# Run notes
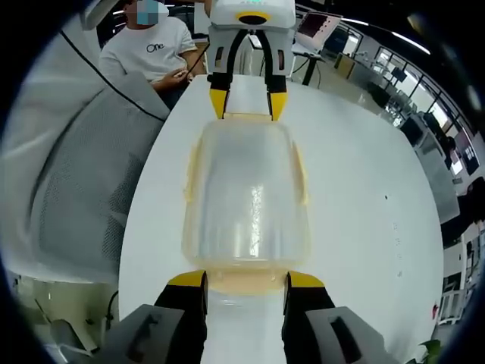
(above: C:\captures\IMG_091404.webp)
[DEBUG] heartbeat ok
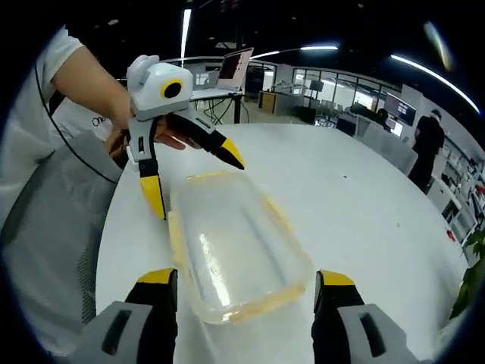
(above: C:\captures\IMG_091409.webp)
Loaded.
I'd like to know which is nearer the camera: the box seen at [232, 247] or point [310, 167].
the box seen at [232, 247]
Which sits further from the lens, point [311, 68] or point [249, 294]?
point [311, 68]
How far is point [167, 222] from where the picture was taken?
9 inches
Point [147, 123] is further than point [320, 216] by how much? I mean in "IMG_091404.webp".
2 inches
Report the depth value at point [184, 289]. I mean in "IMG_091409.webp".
6 inches
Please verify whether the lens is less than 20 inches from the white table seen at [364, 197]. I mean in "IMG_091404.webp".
yes
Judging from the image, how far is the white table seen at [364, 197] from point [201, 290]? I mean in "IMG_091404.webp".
15 inches
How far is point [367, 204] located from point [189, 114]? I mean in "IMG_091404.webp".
19 inches
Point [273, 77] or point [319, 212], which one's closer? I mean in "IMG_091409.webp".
point [319, 212]
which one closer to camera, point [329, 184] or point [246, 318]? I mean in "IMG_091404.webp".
point [246, 318]
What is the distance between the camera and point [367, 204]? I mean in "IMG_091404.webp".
11 inches
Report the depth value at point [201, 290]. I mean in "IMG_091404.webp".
3 inches
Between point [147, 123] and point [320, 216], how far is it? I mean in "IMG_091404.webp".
17 inches
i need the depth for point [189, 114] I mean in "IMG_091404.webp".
14 inches
